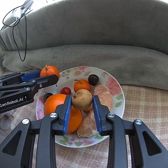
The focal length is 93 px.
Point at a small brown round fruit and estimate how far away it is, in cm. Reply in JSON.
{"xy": [82, 99], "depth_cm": 10.7}
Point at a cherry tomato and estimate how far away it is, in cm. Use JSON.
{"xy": [65, 91], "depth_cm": 19.8}
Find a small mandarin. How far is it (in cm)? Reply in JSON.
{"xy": [82, 85], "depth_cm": 18.7}
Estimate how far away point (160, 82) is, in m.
0.153
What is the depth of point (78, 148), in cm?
13.1
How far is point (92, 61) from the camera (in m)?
0.216
